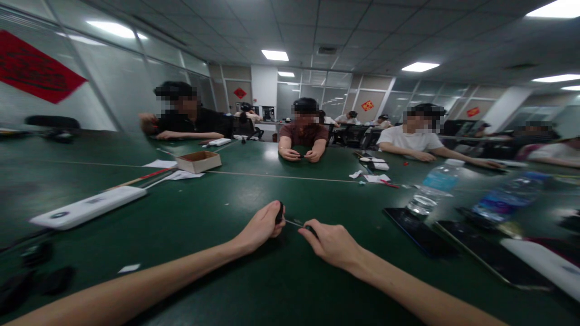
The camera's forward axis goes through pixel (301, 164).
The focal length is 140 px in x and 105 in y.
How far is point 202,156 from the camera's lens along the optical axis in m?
0.638

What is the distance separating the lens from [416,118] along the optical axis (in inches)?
44.54

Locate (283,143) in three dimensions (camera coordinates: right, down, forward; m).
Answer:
(-0.119, -0.183, 0.945)

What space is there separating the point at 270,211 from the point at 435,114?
1.569 m

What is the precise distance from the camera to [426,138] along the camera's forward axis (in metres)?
1.234

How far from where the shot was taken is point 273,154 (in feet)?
2.781

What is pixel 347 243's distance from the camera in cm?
25.8

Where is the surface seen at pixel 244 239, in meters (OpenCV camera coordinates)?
(-0.098, 0.172, 0.241)

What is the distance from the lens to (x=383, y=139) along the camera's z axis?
4.168 feet

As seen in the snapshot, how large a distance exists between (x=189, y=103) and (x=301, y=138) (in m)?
0.980

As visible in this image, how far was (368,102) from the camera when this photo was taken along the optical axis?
17.309 feet

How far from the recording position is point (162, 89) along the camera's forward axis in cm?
109.2

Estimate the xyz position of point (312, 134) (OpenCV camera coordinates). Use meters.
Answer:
(0.091, -0.300, 1.103)

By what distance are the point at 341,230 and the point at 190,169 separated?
59.6 centimetres

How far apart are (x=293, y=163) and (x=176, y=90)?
1257 millimetres

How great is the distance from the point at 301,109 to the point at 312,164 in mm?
577

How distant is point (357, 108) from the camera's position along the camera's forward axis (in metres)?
5.514

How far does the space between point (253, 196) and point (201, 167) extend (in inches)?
11.27
